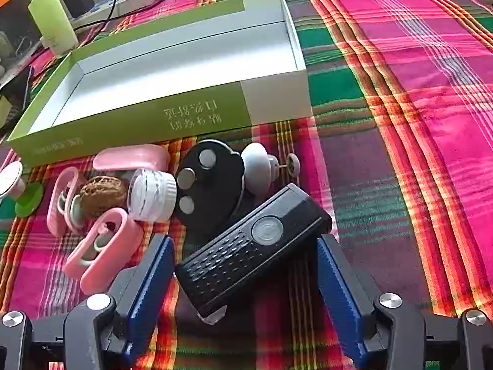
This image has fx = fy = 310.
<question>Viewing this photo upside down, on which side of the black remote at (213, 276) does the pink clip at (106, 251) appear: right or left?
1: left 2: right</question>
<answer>2: right</answer>
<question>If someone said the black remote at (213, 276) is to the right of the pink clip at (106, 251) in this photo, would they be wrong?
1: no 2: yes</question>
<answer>1: no</answer>
